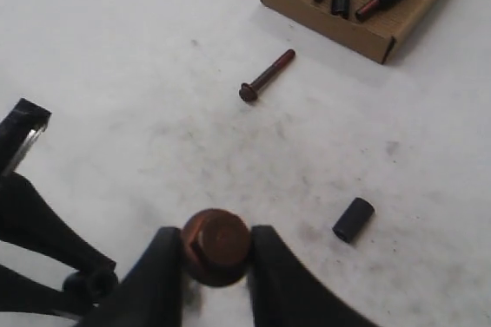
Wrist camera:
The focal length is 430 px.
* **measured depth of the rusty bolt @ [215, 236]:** 10.7 centimetres.
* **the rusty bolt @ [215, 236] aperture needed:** 1.7 centimetres.
